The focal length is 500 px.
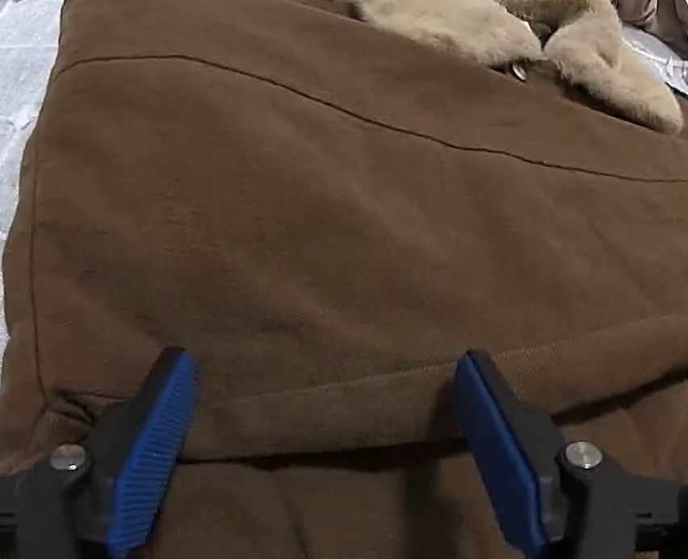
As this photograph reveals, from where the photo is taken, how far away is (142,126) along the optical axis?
0.441 ft

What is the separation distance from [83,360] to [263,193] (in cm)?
6.8

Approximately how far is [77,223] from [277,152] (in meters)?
0.063

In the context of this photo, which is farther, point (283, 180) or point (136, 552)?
point (283, 180)

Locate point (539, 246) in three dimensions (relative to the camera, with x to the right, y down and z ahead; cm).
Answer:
(7.3, -1.1, 17.3)

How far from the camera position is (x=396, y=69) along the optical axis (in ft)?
0.686

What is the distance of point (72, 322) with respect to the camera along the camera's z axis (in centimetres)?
10.6

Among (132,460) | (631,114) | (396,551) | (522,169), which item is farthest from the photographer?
(631,114)

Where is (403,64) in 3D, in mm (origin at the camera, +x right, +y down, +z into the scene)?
(28, -99, 213)

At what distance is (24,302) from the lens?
105mm

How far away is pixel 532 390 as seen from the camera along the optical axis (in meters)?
0.134

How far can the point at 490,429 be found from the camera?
0.299 ft

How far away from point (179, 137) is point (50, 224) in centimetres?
4.6

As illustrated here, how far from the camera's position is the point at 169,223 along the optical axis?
0.412ft

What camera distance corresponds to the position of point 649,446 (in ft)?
0.459

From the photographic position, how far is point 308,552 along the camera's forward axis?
10.1 cm

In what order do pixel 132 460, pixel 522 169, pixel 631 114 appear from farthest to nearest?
pixel 631 114 → pixel 522 169 → pixel 132 460

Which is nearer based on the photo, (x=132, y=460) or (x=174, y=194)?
(x=132, y=460)

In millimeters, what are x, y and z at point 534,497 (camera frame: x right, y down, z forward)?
(30, 35, 70)

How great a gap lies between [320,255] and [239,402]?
4.7cm

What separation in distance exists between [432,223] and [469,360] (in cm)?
6.3

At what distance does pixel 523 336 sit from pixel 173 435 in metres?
0.106

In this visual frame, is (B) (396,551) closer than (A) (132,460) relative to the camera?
No
